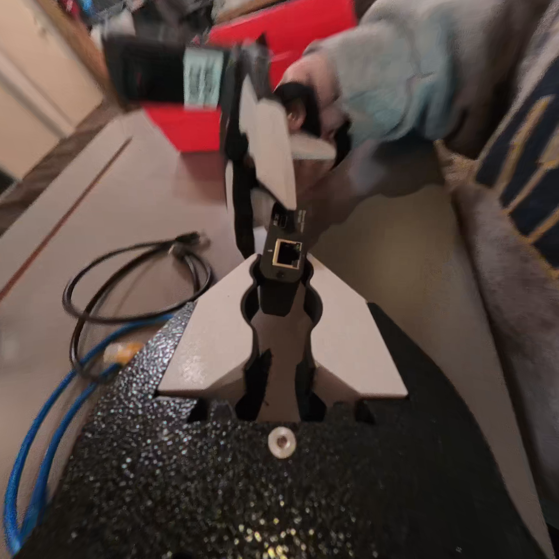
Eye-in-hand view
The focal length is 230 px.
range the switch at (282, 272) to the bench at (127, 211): 373 mm
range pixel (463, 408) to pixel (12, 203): 4041 mm
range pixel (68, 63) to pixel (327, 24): 5299 mm
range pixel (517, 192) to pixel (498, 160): 30 mm
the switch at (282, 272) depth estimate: 115 mm
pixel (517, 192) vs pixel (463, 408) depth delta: 83 mm
